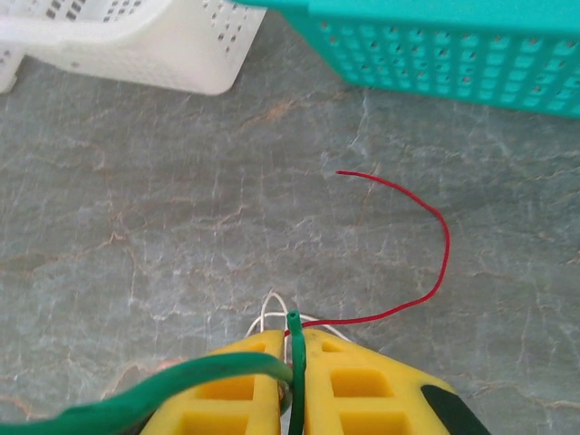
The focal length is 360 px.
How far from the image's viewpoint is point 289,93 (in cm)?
24.9

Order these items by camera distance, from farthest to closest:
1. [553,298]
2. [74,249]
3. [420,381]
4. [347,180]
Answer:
[74,249]
[347,180]
[553,298]
[420,381]

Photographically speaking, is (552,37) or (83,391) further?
(83,391)

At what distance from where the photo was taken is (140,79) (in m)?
0.274

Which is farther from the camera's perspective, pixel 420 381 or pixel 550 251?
pixel 550 251

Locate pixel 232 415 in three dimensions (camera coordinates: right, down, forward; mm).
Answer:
(-10, 33, 58)

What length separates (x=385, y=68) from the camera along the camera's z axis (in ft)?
0.629

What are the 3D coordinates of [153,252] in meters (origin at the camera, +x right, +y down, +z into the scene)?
(-0.098, 0.026, 0.247)

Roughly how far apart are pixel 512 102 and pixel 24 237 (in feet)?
1.202

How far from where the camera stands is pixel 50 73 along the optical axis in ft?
1.152

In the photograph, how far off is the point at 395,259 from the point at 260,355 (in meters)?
0.134

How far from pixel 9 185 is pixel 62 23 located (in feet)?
0.706

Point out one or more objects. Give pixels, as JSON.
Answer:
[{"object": "green cable", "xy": [294, 331]}]

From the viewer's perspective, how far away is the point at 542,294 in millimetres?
167

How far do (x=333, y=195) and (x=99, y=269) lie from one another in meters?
0.180

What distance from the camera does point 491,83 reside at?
170 mm

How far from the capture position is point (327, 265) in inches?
8.05

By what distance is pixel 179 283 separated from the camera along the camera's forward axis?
0.763ft
